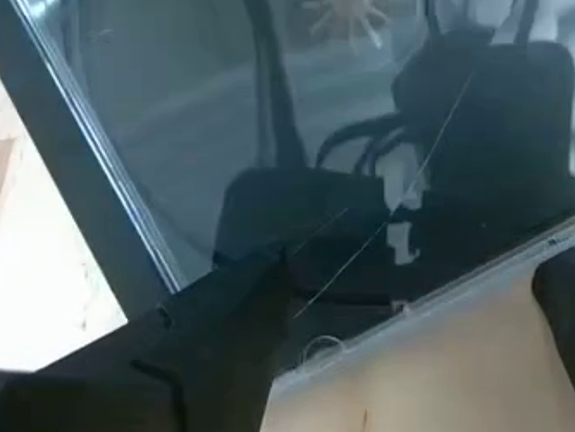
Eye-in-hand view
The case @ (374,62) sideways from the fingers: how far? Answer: 0.9 cm left
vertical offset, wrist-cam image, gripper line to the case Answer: 3.5 cm up
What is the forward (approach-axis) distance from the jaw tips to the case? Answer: 1.9 cm
